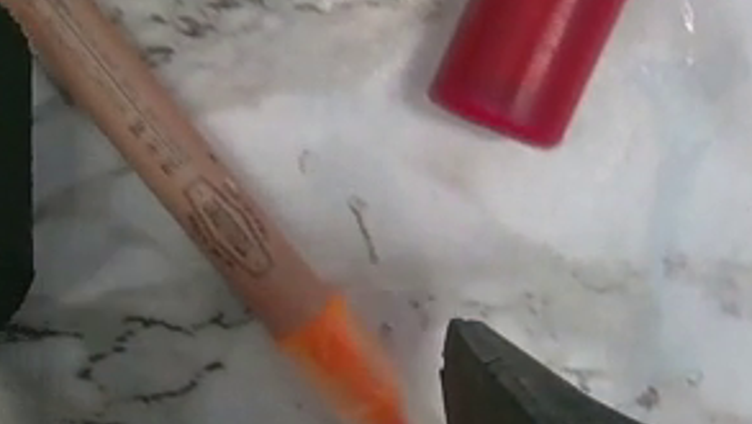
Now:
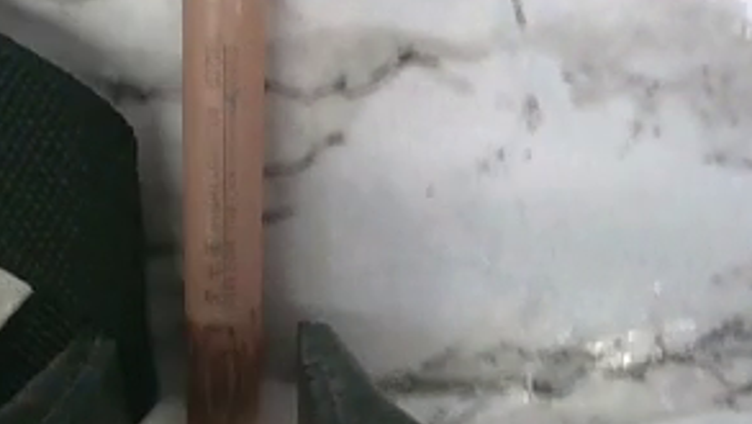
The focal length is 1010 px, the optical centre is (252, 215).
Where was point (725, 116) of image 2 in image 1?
[546, 332]
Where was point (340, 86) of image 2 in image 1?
[218, 319]
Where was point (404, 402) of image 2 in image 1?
out of view
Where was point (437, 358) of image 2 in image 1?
out of view
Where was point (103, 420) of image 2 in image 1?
on the gripper
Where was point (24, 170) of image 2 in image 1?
moved
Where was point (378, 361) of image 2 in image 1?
out of view
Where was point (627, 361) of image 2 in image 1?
out of view
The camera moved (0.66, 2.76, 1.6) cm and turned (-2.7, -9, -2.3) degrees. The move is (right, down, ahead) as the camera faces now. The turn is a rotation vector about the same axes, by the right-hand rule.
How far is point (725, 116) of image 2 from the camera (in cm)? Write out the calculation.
Same point in image 1: (546, 332)
Lens distortion: small
Corrected for the turn = (546, 332) rotated by (2.7, 9, 2.3) degrees = (722, 305)
Shift in y = 305 - 116 = 189 px
Pixels from centre = 305 - 215 = 90 px
Depth = (focal length · move down - pixels from centre · move ahead) / shift = (1010 · 2.76 - 90 · 1.6) / 189 = (2787.6 - 144) / 189 = 2643.6 / 189 = 14.0 cm
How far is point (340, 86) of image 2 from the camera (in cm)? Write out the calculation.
Same point in image 1: (218, 319)
Lens distortion: small
Corrected for the turn = (218, 319) rotated by (2.7, 9, 2.3) degrees = (374, 273)
Shift in y = 273 - 86 = 187 px
Pixels from centre = 273 - 215 = 58 px
Depth = (focal length · move down - pixels from centre · move ahead) / shift = (1010 · 2.76 - 58 · 1.6) / 187 = (2787.6 - 92.8) / 187 = 2694.8 / 187 = 14.4 cm
